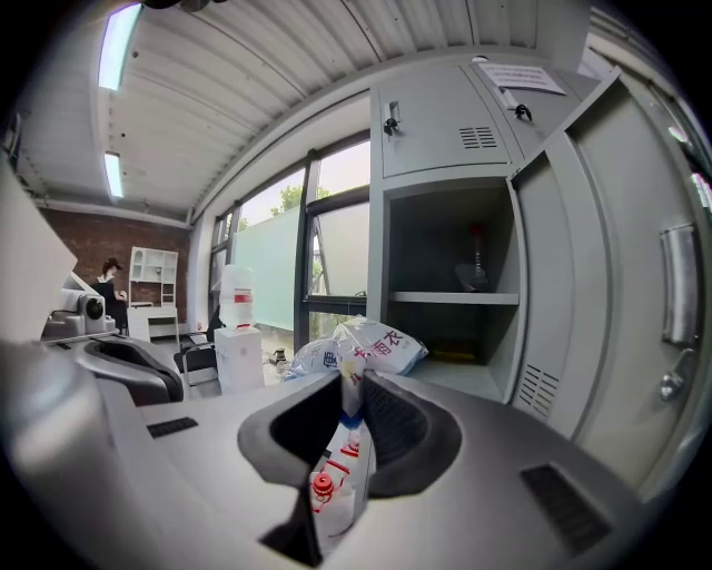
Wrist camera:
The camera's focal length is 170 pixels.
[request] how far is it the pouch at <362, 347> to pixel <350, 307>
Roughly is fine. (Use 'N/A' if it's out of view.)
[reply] Roughly 1.0 m.
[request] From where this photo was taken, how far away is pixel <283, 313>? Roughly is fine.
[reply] 1.6 m or so.
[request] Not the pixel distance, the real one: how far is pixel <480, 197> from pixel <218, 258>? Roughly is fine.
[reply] Around 3.4 m, point to point.
